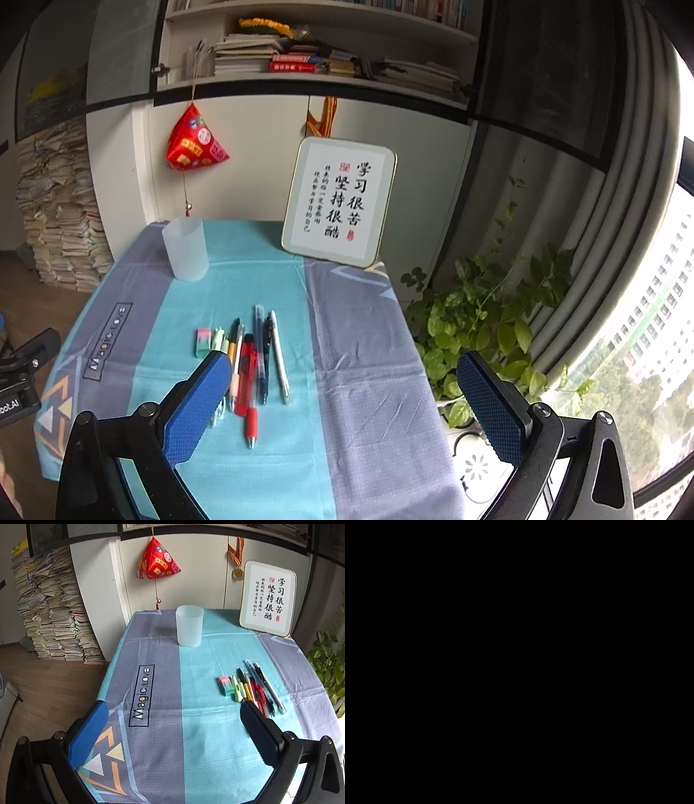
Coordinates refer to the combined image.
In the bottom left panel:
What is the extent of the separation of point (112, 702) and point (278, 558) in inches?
37.34

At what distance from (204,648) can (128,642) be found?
0.225m

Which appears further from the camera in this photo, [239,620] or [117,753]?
[239,620]

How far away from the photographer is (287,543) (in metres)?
0.470

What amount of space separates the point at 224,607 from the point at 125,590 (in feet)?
1.811

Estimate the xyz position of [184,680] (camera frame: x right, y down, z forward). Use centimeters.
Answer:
(2.8, 3.9, 35.2)

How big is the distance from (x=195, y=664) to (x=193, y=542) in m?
0.583

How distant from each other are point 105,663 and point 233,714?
1092 mm

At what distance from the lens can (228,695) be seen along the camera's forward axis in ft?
1.032

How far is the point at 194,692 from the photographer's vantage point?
329 mm

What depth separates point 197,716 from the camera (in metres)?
0.285

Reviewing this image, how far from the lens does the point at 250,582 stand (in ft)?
1.394

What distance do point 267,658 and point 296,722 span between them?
0.198 m

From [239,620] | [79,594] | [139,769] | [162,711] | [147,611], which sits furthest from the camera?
[79,594]

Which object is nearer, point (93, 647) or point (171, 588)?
point (171, 588)

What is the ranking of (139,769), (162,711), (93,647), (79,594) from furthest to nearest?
1. (93,647)
2. (79,594)
3. (162,711)
4. (139,769)

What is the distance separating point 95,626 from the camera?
0.858 m

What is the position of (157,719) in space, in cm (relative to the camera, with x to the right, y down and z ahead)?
(-2.8, 10.6, 28.6)

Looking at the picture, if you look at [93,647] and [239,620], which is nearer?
[239,620]

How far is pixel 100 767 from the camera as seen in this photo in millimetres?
216

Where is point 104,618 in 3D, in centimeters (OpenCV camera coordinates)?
(-39.2, -25.6, 81.7)

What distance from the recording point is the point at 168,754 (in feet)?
0.783

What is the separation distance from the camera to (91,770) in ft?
0.686
